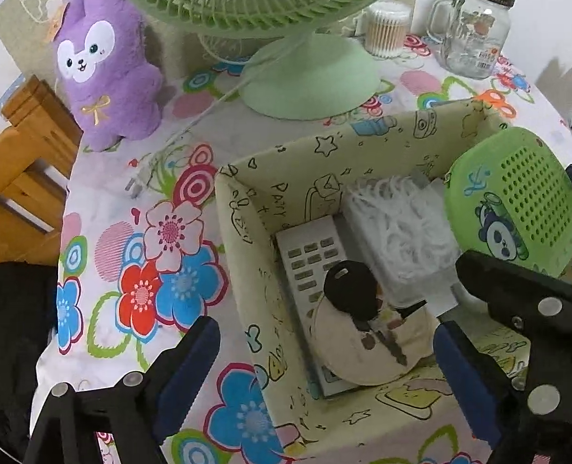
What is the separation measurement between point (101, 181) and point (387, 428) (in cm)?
37.9

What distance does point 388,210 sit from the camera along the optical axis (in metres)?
0.172

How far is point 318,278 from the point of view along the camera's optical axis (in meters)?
0.193

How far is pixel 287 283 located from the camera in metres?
0.201

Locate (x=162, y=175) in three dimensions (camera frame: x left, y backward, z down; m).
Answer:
(0.136, -0.293, -0.061)

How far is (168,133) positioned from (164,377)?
1.031 ft

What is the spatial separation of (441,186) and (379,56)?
0.816ft

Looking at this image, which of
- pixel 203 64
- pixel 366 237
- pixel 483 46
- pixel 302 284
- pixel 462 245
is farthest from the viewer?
pixel 203 64

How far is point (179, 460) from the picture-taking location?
17.5 centimetres

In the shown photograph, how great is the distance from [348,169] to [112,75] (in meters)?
0.284

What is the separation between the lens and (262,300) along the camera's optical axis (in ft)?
0.439

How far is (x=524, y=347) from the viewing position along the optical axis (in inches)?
3.78

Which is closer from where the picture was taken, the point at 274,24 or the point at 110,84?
the point at 274,24

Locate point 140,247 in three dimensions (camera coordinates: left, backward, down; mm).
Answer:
(144, -260, 14)

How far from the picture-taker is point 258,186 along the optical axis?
0.169 meters

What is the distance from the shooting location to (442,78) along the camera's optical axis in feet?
0.992

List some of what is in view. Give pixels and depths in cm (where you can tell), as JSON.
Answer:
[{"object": "cartoon-print fabric box", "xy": [246, 213], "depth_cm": 16.5}, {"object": "wooden chair", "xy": [5, 194]}, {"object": "purple plush", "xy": [105, 67], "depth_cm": 23.6}, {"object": "black-headed key", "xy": [350, 288], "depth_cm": 16.9}, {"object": "round cream disc", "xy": [371, 354], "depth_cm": 15.7}, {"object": "cotton-swab tub", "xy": [386, 29], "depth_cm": 29.1}]
